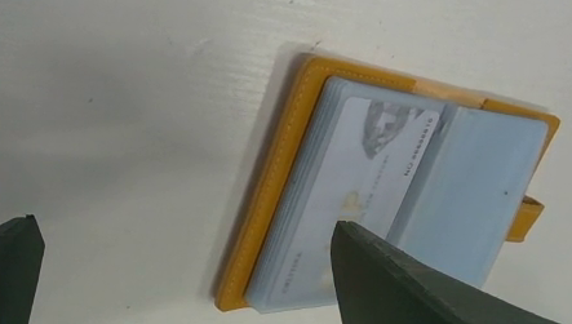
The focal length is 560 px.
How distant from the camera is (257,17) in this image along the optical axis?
0.584 ft

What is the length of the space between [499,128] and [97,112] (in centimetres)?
17.2

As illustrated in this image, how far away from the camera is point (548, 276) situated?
1.207ft

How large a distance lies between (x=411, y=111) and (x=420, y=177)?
0.03 meters

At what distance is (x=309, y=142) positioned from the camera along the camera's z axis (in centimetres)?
20.0

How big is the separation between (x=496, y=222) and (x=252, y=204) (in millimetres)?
137

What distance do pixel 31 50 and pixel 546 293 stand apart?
350 mm

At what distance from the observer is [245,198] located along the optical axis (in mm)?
207

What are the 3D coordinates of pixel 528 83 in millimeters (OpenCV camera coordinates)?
(108, -35, 271)

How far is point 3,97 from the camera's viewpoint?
14.3 centimetres

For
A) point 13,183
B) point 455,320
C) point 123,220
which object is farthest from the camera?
point 123,220

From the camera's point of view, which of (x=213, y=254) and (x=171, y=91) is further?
(x=213, y=254)

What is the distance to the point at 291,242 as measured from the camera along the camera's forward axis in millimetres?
209

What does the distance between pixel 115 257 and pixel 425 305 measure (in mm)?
125

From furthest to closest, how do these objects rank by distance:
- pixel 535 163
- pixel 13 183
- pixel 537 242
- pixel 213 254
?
pixel 537 242 → pixel 535 163 → pixel 213 254 → pixel 13 183

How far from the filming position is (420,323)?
92 millimetres

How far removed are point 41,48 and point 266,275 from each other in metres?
0.12

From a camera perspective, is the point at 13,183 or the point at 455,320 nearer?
the point at 455,320

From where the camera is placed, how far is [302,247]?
21.4cm

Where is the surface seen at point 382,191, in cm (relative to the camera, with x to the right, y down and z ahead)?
(3.7, 1.2, 22.8)

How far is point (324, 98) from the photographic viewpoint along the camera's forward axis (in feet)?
0.64

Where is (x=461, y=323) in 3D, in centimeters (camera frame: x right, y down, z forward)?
(2.4, 2.3, 8.3)

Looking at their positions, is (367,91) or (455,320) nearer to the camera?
(455,320)
